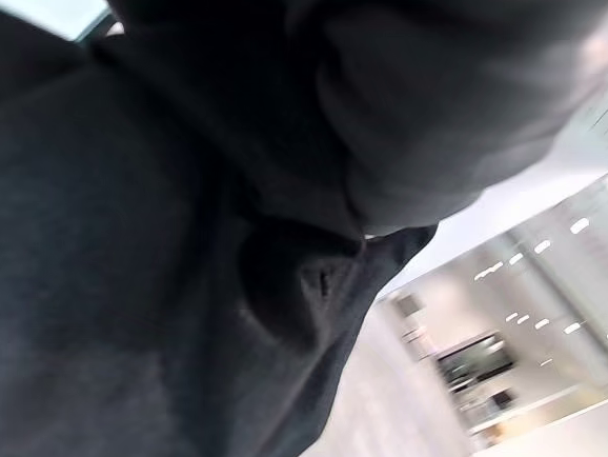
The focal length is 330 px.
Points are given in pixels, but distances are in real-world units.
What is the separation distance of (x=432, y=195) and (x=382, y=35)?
1.64 inches

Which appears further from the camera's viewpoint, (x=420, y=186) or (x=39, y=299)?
(x=420, y=186)

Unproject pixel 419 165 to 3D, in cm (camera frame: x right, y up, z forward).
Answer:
(2.8, 1.5, 8.2)

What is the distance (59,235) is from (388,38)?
0.073 m

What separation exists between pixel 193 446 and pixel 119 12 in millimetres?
103

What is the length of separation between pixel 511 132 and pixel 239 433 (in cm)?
9.3

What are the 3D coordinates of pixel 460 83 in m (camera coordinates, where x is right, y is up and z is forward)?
(0.031, 0.028, 0.066)

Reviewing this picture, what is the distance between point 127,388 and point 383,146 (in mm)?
77

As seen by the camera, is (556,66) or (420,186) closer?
(556,66)

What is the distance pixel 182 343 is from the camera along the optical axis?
0.235 feet

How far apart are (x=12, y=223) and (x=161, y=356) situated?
3.9 cm

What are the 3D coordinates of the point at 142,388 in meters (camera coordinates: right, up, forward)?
(-0.033, -0.033, 0.067)

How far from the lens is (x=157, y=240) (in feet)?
0.223

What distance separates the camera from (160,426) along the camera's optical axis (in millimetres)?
70

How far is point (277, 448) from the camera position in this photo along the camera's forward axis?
121 mm

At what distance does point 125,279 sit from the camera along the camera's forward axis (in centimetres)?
6.5

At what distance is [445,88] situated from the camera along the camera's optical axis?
6.7cm

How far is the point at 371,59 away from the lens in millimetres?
68

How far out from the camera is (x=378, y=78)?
0.070 meters

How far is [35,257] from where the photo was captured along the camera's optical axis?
5.8 cm
